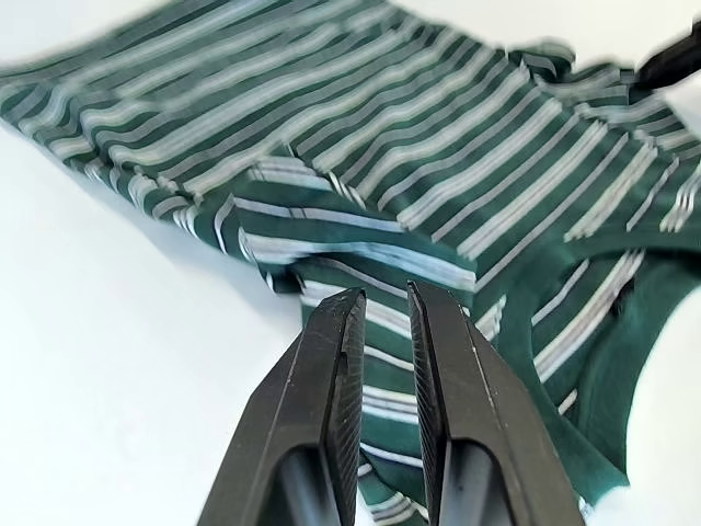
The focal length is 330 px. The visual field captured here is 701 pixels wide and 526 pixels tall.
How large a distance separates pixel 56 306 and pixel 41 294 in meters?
0.012

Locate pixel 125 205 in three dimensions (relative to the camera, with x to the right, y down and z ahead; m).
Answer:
(-0.150, -0.049, 0.212)

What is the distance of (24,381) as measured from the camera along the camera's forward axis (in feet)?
0.546

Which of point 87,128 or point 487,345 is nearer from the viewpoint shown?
point 487,345

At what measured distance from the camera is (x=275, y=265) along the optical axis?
0.610ft

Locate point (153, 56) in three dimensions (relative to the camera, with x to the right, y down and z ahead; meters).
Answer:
(-0.168, -0.182, 0.268)

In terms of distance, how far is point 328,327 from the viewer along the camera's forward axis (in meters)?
0.072

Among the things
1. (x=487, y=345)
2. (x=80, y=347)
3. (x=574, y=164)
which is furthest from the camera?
(x=574, y=164)

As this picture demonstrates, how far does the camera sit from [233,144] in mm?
236

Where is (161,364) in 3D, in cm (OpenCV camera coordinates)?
(-10.7, 4.5, 17.9)

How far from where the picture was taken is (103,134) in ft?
0.748

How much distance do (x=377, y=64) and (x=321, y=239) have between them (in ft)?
0.640

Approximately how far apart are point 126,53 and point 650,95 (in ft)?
1.438

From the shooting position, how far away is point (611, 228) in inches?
9.01

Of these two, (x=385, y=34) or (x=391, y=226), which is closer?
(x=391, y=226)

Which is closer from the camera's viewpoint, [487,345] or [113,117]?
[487,345]

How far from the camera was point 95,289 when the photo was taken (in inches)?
7.53

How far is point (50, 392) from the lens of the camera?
16.6cm

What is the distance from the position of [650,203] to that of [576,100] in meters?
0.106

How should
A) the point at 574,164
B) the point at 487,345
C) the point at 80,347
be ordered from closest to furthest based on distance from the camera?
1. the point at 487,345
2. the point at 80,347
3. the point at 574,164

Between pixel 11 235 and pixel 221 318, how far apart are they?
0.139 m

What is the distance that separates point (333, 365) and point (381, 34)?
0.336 m

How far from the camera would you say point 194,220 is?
0.657 ft
